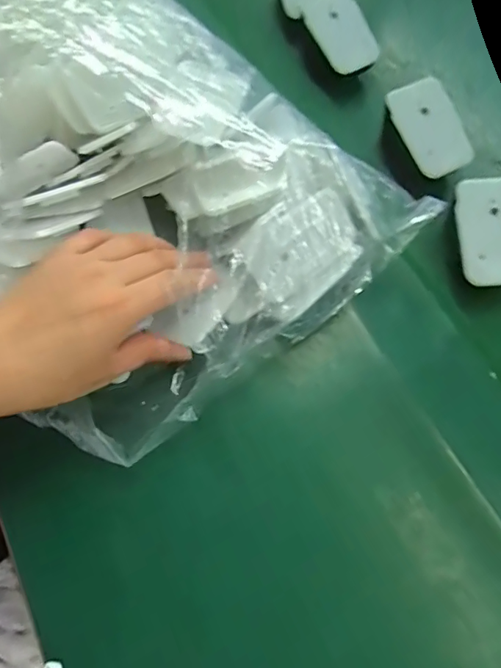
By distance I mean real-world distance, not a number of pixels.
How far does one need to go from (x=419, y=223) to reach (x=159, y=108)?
0.550 ft

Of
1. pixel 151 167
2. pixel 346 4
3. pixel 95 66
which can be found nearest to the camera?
pixel 95 66

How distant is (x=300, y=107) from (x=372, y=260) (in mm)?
191

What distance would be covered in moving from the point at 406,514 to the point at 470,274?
15.3cm

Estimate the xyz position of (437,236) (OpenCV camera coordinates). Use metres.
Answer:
(0.122, -0.064, 0.311)

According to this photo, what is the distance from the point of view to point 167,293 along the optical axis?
25.9cm

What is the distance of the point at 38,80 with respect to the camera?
0.897 feet

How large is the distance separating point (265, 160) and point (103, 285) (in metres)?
0.114

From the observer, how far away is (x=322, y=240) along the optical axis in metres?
0.281

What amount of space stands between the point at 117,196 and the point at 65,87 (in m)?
0.069

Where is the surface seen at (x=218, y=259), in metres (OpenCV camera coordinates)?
(-0.018, -0.041, 0.262)

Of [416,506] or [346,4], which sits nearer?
[416,506]

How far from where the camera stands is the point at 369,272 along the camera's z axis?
0.293 metres

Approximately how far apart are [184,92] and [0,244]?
13.9 centimetres

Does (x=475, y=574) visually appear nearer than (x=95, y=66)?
Yes

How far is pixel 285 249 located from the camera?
10.94 inches

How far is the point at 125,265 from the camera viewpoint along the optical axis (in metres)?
0.265

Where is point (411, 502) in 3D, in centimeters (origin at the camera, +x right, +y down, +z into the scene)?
(9.7, 10.2, 28.7)

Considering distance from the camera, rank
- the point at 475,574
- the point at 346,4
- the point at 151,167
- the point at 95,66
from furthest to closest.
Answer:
the point at 346,4 → the point at 151,167 → the point at 95,66 → the point at 475,574

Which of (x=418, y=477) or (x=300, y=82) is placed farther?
(x=300, y=82)

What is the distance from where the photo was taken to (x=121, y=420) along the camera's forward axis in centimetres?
29.3

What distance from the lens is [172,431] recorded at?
280 millimetres

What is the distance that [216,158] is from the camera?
283 mm
